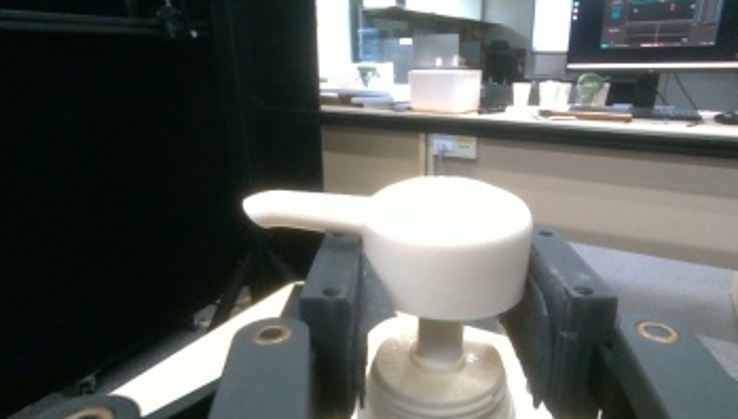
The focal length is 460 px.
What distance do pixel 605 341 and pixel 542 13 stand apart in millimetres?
4382

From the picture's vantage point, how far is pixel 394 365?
0.308 ft

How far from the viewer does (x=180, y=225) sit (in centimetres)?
145.8

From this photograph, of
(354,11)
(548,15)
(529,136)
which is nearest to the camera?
(529,136)

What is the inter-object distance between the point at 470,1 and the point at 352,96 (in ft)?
11.224

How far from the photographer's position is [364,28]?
518.8 centimetres

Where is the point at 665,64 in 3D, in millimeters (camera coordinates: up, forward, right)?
(518, 1588, 1057)

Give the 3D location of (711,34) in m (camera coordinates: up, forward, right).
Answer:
(0.590, 1.493, 1.156)

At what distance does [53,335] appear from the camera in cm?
122.0

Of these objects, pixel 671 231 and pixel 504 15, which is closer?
pixel 671 231

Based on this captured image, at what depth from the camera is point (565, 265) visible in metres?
0.079

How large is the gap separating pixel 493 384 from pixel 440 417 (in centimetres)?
1.3

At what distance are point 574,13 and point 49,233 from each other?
1796mm

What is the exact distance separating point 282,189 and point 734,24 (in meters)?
1.588

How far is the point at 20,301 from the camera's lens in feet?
3.732

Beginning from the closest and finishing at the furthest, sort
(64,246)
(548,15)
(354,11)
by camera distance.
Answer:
(64,246)
(548,15)
(354,11)

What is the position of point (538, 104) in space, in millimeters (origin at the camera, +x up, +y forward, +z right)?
(413, 1789, 669)

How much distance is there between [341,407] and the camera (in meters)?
0.077

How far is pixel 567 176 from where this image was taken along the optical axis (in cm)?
150.7

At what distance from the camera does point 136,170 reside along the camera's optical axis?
130.7 cm

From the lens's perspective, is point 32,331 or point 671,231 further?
point 671,231

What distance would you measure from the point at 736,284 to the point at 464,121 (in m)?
1.469
